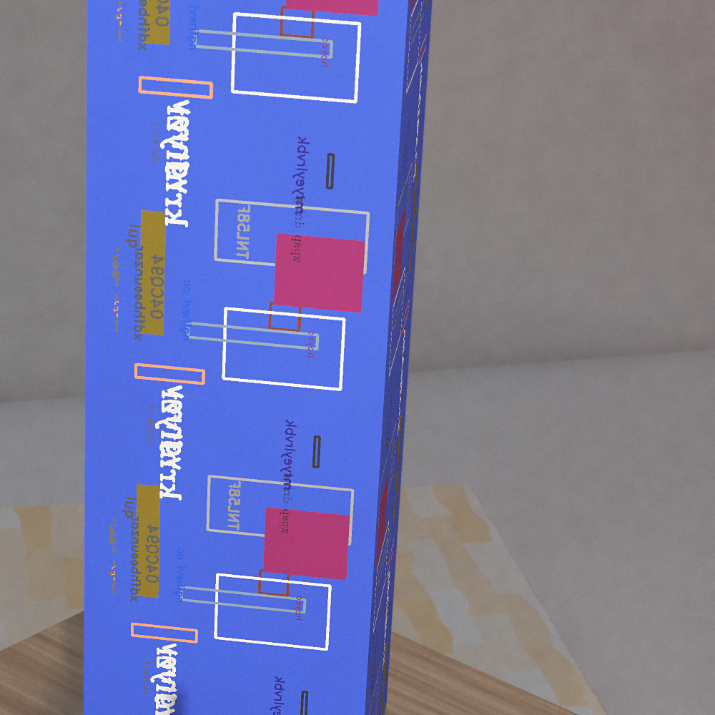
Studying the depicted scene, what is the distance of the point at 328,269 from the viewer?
1.652 feet

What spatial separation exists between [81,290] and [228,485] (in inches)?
115.31

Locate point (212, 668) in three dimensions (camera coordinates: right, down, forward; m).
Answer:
(-0.035, 0.076, 0.546)

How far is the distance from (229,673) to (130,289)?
0.333 feet

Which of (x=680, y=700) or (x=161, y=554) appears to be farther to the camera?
(x=680, y=700)

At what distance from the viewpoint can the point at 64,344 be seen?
11.327 feet

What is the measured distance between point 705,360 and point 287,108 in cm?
333.2

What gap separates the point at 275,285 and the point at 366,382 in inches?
1.22

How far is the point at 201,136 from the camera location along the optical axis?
0.495 meters

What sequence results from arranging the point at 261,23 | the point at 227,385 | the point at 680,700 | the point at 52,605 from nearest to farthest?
the point at 261,23
the point at 227,385
the point at 52,605
the point at 680,700

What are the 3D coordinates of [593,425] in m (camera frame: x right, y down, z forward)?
(0.370, 0.106, 3.496)

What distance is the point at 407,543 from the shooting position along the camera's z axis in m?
1.704

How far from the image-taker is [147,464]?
0.527 m

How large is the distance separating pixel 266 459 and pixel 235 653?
53 mm

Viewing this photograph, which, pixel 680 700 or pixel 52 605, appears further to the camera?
pixel 680 700

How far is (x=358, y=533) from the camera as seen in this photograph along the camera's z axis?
52.8 centimetres

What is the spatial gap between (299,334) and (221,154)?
1.79 inches

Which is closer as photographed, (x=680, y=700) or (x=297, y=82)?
(x=297, y=82)

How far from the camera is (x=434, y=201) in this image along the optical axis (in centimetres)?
355.0

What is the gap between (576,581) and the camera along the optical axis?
9.876 ft

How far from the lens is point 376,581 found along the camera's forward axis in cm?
54.4

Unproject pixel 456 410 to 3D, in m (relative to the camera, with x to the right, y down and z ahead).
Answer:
(0.156, 0.083, 3.522)

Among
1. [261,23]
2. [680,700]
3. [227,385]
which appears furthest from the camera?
[680,700]
